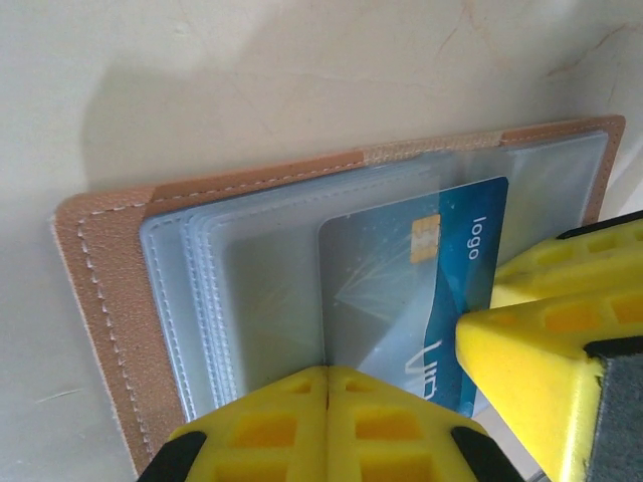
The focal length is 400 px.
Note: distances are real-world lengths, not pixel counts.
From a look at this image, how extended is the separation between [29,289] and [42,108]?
3.0 centimetres

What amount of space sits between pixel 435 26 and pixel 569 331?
2.81 inches

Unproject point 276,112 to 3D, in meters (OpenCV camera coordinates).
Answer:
(-0.009, -0.025, 0.076)

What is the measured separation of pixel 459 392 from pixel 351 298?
2.34 inches

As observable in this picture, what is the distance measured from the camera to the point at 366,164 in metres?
0.088

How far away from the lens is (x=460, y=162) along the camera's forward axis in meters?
0.097

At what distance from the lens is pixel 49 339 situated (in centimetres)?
7.0

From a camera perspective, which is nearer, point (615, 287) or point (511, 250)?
point (615, 287)

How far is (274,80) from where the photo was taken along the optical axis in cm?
7.4

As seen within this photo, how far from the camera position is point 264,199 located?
0.239 ft

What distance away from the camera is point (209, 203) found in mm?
72

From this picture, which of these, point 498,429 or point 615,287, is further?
point 498,429

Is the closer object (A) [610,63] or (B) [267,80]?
(B) [267,80]

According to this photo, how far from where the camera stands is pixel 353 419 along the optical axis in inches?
2.68

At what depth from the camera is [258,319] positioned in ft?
0.254

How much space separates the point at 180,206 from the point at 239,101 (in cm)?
2.2

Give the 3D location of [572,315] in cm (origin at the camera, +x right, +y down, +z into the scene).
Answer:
(5.6, 1.7, 8.8)
